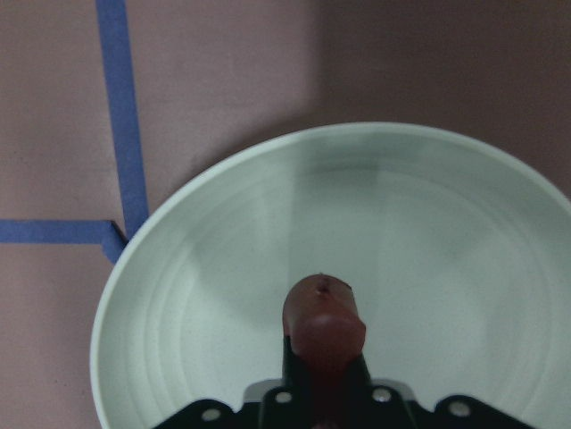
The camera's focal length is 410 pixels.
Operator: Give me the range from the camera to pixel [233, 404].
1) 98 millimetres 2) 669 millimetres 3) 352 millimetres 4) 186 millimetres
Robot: 4
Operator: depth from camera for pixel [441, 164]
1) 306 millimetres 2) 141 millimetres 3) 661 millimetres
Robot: 2
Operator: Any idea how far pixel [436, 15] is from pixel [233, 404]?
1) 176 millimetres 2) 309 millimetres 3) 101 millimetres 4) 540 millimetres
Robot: 1
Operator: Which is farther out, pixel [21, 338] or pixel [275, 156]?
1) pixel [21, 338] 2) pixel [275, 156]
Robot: 1
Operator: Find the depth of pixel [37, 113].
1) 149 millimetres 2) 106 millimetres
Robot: 1
